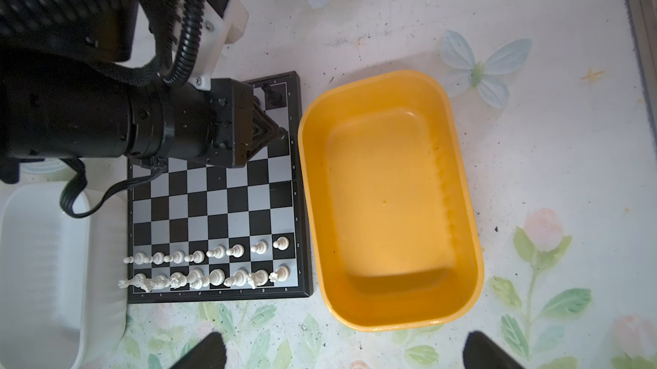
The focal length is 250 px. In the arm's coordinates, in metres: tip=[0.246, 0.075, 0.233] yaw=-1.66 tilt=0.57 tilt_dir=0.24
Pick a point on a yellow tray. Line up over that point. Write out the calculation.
Yellow tray: at (399, 260)
Spot straight below the gripper: (378, 260)
Error right in the image ≈ 0.026 m
Error up in the image ≈ 0.001 m
Image right, in the arm's axes = (cos(yaw), sin(yaw)) = (cos(-1.66), sin(-1.66)) = (-0.089, -0.996)
Image up, in the arm's axes = (-sin(yaw), cos(yaw)) = (0.996, -0.089)
Move = error right × image right + error up × image up = 0.026 × (-0.089, -0.996) + 0.001 × (0.996, -0.089) = (-0.001, -0.026) m
Target = tip + move = (0.246, 0.075) + (-0.001, -0.026) = (0.245, 0.049) m
Length of the move = √((-0.001)² + (-0.026)²) = 0.026 m
Lined up before moving (within 0.02 m)? 0.026 ≥ 0.02, so no
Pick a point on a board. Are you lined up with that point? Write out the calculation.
Board: at (203, 206)
Spot straight below the gripper: (378, 260)
Error right in the image ≈ -0.242 m
Error up in the image ≈ 0.068 m
Image right, in the arm's axes = (cos(yaw), sin(yaw)) = (cos(-1.66), sin(-1.66)) = (-0.089, -0.996)
Image up, in the arm's axes = (-sin(yaw), cos(yaw)) = (0.996, -0.089)
Move = error right × image right + error up × image up = -0.242 × (-0.089, -0.996) + 0.068 × (0.996, -0.089) = (0.089, 0.235) m
Target = tip + move = (0.246, 0.075) + (0.089, 0.235) = (0.335, 0.310) m
Length of the move = √(0.089² + 0.235²) = 0.251 m
Lined up (within 0.02 m)? 0.251 ≥ 0.02, so no
